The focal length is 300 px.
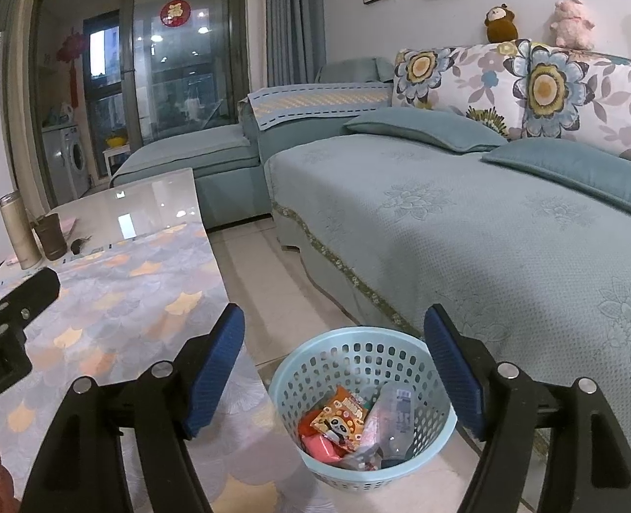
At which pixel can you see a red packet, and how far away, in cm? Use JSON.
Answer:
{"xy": [322, 447], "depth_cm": 40.4}

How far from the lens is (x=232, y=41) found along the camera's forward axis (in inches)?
77.25

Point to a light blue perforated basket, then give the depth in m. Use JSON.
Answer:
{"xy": [362, 476], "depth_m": 0.275}

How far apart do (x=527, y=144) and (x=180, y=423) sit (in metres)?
0.82

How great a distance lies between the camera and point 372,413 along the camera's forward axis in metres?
0.47

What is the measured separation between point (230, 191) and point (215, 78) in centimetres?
149.7

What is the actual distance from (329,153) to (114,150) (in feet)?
9.85

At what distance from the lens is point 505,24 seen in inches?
28.76

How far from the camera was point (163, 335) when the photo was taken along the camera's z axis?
0.31 m

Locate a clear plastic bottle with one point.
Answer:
(396, 411)

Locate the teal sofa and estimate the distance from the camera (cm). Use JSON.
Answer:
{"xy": [508, 260], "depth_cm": 34.6}

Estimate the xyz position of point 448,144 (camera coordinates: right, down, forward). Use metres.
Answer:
(0.367, -0.309, 0.735)

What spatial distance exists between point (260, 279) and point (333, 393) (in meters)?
0.63

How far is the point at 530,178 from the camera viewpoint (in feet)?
1.73

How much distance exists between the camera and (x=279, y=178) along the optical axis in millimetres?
1049

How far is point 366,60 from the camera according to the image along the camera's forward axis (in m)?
1.55

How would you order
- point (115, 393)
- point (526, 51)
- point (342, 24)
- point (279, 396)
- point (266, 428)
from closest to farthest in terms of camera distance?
point (115, 393) < point (266, 428) < point (279, 396) < point (526, 51) < point (342, 24)

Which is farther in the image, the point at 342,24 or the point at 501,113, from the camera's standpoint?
the point at 342,24

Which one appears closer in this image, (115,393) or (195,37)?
(115,393)

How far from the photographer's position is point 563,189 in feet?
1.51

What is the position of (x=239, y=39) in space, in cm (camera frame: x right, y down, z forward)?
(-65.8, -175.0, 194.4)

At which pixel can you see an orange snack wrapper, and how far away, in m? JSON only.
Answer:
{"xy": [339, 416], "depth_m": 0.439}
